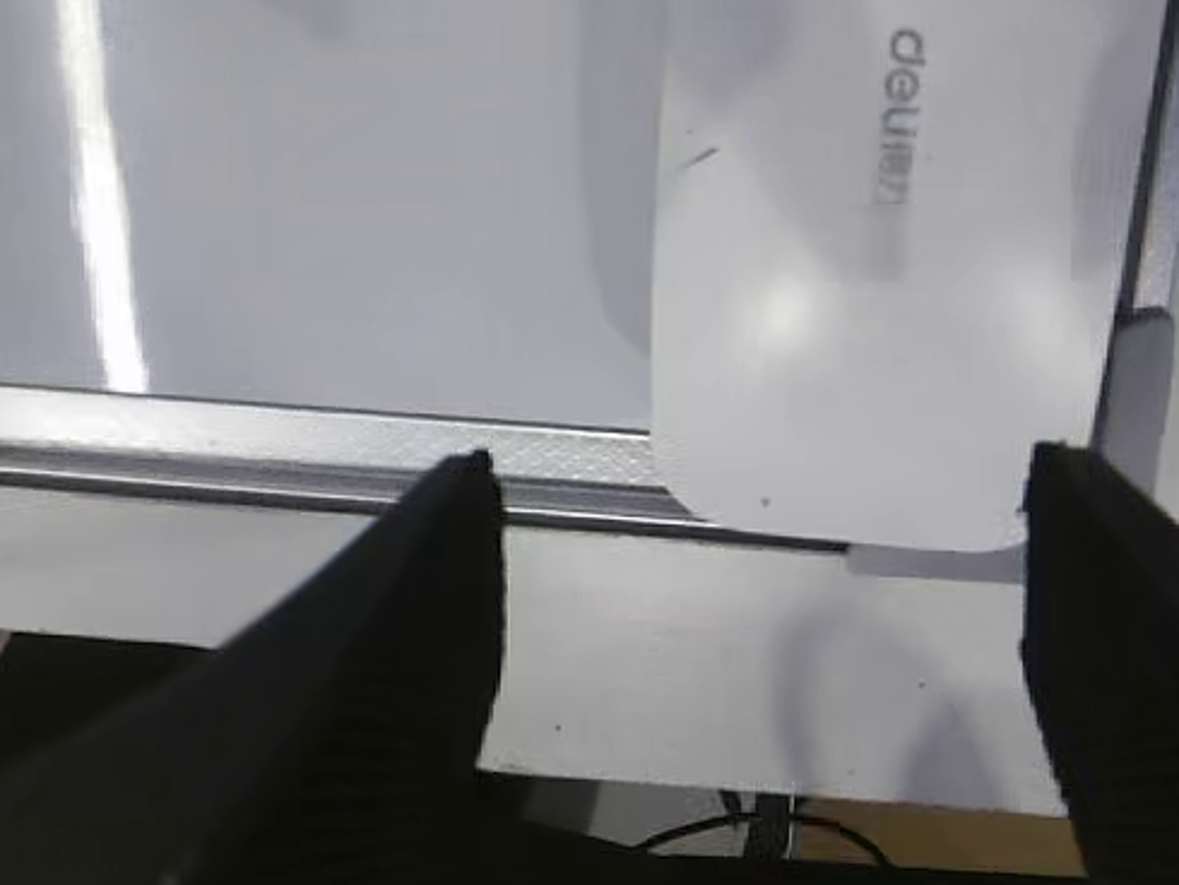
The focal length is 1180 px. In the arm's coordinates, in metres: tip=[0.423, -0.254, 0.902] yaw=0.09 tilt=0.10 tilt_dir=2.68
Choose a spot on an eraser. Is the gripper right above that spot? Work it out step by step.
Eraser: at (884, 198)
Spot straight below the gripper: (777, 335)
Gap right in the picture ≈ 0.014 m
Gap up in the picture ≈ 0.020 m
Picture right, in the arm's axes = (cos(yaw), sin(yaw)) = (cos(0.09), sin(0.09)) = (0.996, 0.090)
Picture up, in the arm's axes = (-sin(yaw), cos(yaw)) = (-0.090, 0.996)
Move = gap right × picture right + gap up × picture up = 0.014 × (0.996, 0.090) + 0.020 × (-0.090, 0.996) = (0.012, 0.021) m
Target = tip + move = (0.423, -0.254) + (0.012, 0.021) = (0.435, -0.233) m
Length of the move = √(0.012² + 0.021²) = 0.024 m
Lined up (within 0.02 m)? 0.024 ≥ 0.02, so no
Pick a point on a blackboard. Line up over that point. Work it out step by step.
Blackboard: at (328, 102)
Spot straight below the gripper: (777, 335)
Gap right in the picture ≈ -0.075 m
Gap up in the picture ≈ 0.024 m
Picture right, in the arm's axes = (cos(yaw), sin(yaw)) = (cos(0.09), sin(0.09)) = (0.996, 0.090)
Picture up, in the arm's axes = (-sin(yaw), cos(yaw)) = (-0.090, 0.996)
Move = gap right × picture right + gap up × picture up = -0.075 × (0.996, 0.090) + 0.024 × (-0.090, 0.996) = (-0.077, 0.017) m
Target = tip + move = (0.423, -0.254) + (-0.077, 0.017) = (0.346, -0.237) m
Length of the move = √((-0.077)² + 0.017²) = 0.079 m
Lined up before the move (within 0.02 m)? 0.079 ≥ 0.02, so no
